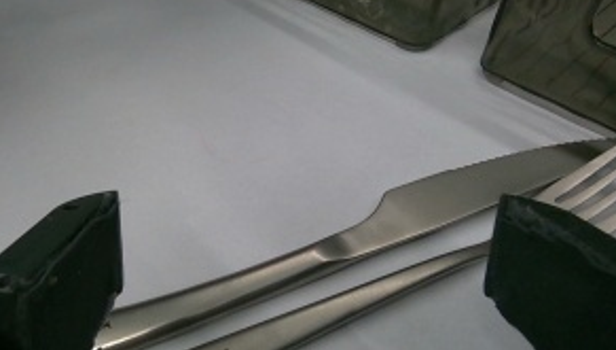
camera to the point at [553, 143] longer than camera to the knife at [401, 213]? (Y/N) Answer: Y
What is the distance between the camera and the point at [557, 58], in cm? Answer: 19.0 cm.
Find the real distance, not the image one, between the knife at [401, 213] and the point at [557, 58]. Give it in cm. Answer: I get 9.2 cm.
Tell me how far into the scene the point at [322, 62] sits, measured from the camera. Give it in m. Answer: 0.226 m from the camera.
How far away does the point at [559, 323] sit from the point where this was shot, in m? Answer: 0.080 m.
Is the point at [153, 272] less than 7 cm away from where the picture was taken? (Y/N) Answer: N
